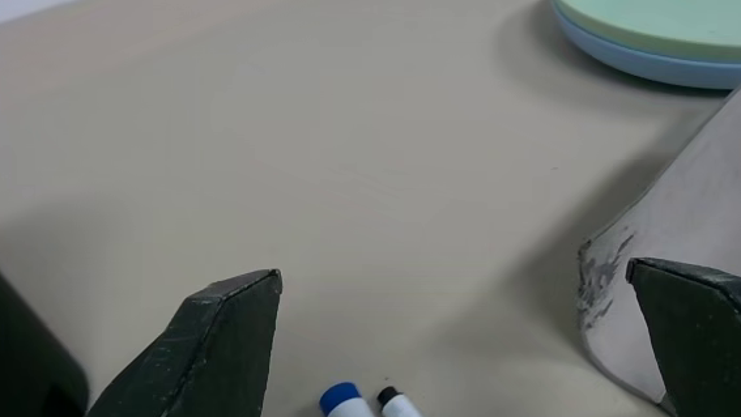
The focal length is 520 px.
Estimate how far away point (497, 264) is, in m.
0.20
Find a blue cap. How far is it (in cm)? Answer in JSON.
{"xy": [339, 392], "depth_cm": 14.7}
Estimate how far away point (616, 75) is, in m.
0.29
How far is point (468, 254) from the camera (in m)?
0.20
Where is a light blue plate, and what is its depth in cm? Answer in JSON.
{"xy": [710, 75], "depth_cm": 25.4}
